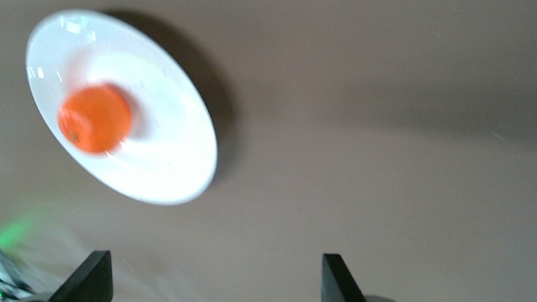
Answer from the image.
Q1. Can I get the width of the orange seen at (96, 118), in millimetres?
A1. 75

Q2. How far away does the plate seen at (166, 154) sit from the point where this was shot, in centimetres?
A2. 41.2

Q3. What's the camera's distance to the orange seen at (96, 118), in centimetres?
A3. 36.3

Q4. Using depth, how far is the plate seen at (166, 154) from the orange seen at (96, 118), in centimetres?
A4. 8.8

